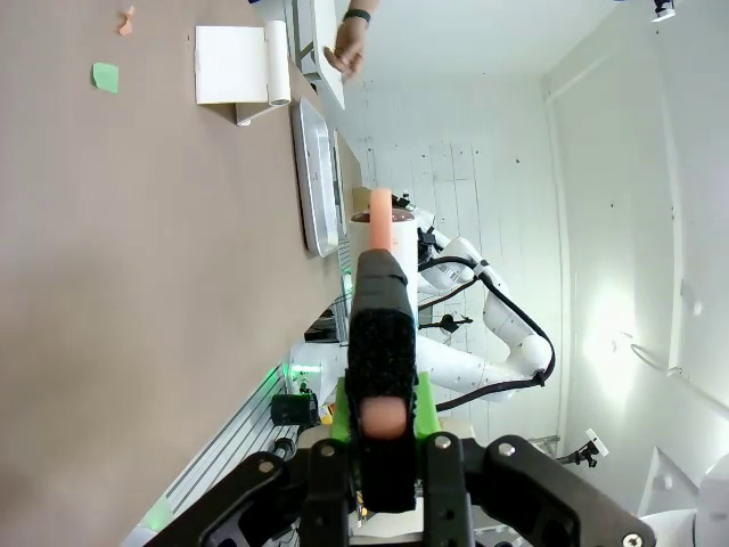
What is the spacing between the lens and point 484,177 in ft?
13.525

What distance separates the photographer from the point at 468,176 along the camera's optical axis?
4143mm

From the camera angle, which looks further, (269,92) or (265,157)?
(265,157)

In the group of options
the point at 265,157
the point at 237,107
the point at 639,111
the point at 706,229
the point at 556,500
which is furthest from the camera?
the point at 639,111

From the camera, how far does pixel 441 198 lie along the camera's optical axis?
165.75 inches

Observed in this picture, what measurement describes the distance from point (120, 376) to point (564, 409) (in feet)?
15.452

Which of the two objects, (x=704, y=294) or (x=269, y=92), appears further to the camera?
(x=704, y=294)

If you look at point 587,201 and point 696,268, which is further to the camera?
point 587,201

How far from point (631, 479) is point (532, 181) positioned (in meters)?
3.079

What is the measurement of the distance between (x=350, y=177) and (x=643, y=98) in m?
2.182

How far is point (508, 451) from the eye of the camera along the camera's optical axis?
100mm

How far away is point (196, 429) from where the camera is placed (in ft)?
1.177

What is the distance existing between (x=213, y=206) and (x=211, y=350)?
0.529ft

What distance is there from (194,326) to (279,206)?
14.55 inches

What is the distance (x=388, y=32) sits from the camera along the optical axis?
3.085 metres

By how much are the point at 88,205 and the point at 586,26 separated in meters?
3.726

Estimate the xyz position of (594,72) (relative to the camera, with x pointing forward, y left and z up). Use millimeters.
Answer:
(2782, -1875, 1884)

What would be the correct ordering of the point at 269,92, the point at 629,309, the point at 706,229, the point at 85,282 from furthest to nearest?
the point at 629,309
the point at 706,229
the point at 269,92
the point at 85,282

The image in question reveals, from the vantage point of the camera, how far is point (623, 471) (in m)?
2.875

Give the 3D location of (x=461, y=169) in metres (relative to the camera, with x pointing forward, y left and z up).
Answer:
(4.143, -0.943, 1.328)

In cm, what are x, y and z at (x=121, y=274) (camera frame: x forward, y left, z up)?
(27.1, 19.0, 1.6)

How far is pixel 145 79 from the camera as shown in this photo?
0.960 ft

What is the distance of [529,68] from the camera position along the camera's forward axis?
354.8cm
